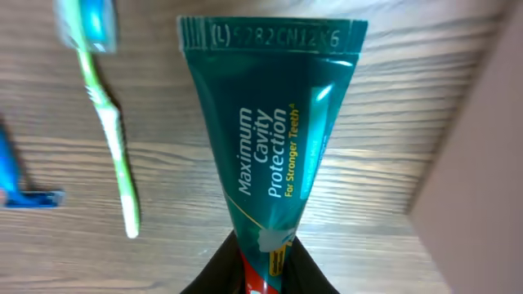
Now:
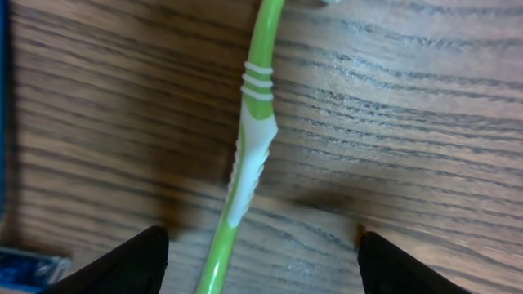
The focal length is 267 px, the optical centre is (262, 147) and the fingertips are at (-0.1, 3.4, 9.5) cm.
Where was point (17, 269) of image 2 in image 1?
[38, 198]
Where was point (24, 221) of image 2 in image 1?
[32, 177]
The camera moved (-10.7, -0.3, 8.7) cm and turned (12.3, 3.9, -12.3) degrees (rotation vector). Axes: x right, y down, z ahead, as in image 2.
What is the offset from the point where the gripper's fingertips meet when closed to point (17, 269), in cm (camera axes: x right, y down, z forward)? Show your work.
In image 1: (38, 198)
Lens distortion: small
Corrected for the turn = (38, 198) rotated by (-12.3, -3.9, 12.3) degrees = (-20, 207)
Parallax in y = 207 - 269 = -62 px
Pixels from centre = 207 - 147 = 60 px
Depth = (focal length × move down - pixels from centre × move ahead) / parallax = (267 × (-0.3) - 60 × 8.7) / (-62) = (-80.1 - 522) / (-62) = -602.1 / (-62) = 9.7 cm
Right of the camera = (x - centre x) × depth / focal length = (17 - 262) × 9.7 / 267 = -8.9 cm
Down from the camera = (y - centre y) × depth / focal length = (269 - 147) × 9.7 / 267 = 4.4 cm
Offset = (right, down, depth) - fingertips = (-8.9, 4.4, 9.7) - (-0.1, 3.4, 9.5) = (-8.8, 1.0, 0.2) cm
Between the fingers? no
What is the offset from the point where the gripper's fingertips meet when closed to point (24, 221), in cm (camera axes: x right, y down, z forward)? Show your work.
In image 1: (32, 177)
Lens distortion: small
Corrected for the turn = (32, 177) rotated by (-12.3, -3.9, 12.3) degrees = (-17, 183)
Parallax in x = -17 - 24 = -41 px
Pixels from centre = -17 - 262 = -279 px
Depth = (focal length × move right - pixels from centre × move ahead) / parallax = (267 × (-10.7) - (-279) × 8.7) / (-41) = (-2856.9 - (-2427.3)) / (-41) = -429.6 / (-41) = 10.5 cm
Right of the camera ≈ -9.5 cm
Down from the camera ≈ 3.0 cm
Offset = (right, down, depth) - fingertips = (-9.5, 3.0, 10.5) - (-0.1, 3.4, 9.5) = (-9.4, -0.4, 1.0) cm
Between the fingers? no
